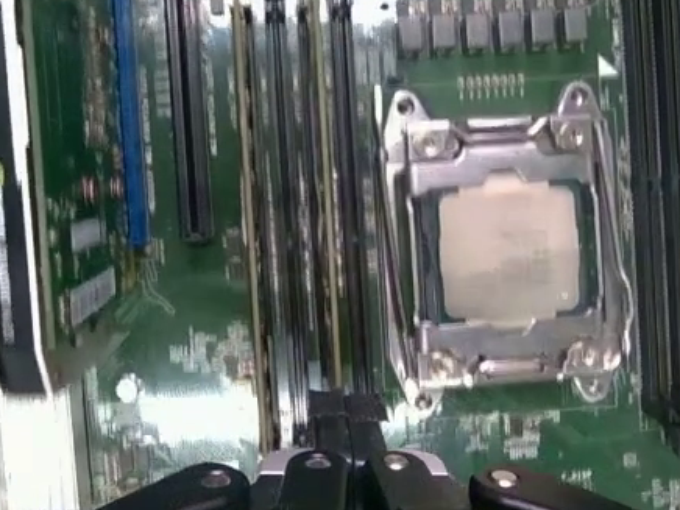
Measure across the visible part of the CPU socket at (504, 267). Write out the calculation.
True size: about 8.3 cm
Opposite edges: (500, 117), (508, 380)
Size in pixels = sqrt((508 - 500)^2 + (380 - 117)^2) = 263 px
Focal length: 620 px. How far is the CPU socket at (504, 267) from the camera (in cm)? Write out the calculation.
Distance = focal length * true size / size in pixels = 620 * 8.3 / 263 = 19.6 cm
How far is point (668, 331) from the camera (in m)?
0.198
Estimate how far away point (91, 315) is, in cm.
14.6
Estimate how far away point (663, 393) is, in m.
0.196
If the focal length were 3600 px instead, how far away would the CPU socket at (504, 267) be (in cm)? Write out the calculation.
Distance = focal length * true size / size in pixels = 3600 * 8.3 / 263 = 113.6 cm
